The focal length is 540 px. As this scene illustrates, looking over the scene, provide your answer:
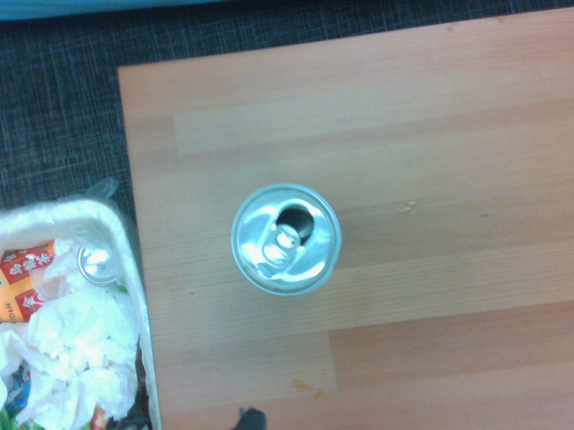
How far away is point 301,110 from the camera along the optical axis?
0.384 m

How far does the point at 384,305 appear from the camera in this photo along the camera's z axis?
376 mm

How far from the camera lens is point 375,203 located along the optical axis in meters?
0.380

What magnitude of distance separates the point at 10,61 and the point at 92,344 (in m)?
0.503

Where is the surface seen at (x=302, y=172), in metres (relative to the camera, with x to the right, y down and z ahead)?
(0.010, -0.026, 0.381)

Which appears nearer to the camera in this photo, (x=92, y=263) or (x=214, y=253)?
(x=214, y=253)

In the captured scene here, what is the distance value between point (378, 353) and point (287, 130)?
0.167 meters

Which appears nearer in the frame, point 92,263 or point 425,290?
point 425,290

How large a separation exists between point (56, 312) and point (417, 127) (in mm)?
373

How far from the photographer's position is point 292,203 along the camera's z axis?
0.259 metres

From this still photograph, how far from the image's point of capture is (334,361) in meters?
0.374

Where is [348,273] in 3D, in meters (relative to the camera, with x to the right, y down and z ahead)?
(0.042, 0.045, 0.377)

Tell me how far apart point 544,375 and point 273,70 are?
0.922ft

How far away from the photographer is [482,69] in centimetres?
38.5

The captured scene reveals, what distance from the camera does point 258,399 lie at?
0.373m

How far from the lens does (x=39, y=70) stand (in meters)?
0.808

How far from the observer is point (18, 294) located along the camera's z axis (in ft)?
1.731

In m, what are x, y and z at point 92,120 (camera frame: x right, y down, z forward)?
(-0.285, -0.129, 0.800)

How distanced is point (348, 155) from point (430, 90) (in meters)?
0.073

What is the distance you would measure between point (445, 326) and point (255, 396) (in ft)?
0.454

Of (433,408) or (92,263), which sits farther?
(92,263)
